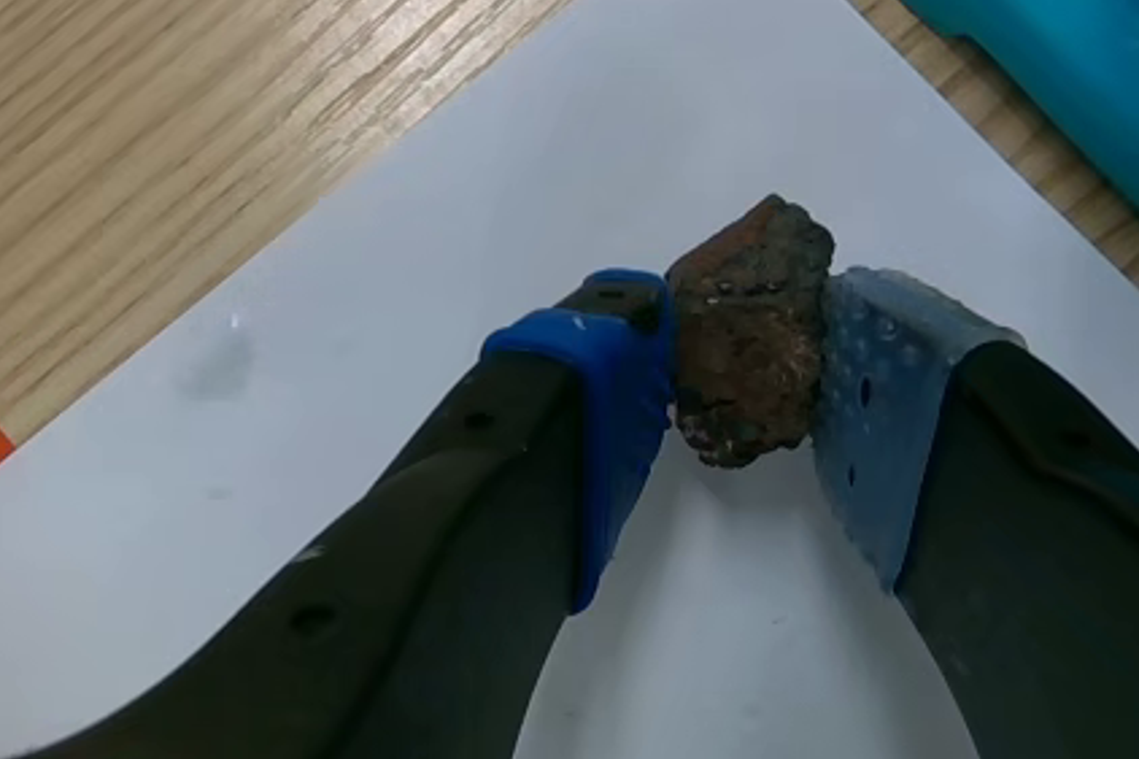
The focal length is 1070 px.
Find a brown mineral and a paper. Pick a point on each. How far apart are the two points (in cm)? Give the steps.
Brown mineral: pixel (746, 333), depth ≈ 13.3 cm
Paper: pixel (292, 447), depth ≈ 13.0 cm
Offset in the image plane ≈ 5.7 cm
Depth offset = 13.3 - 13.0 = 0.3 cm
Total distance = √(offset in the image plane² + depth offset²) = √(5.7² + 0.3²) = 5.7 cm
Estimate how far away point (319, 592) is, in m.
0.079
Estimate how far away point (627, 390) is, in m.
0.121
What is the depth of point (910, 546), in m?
0.121
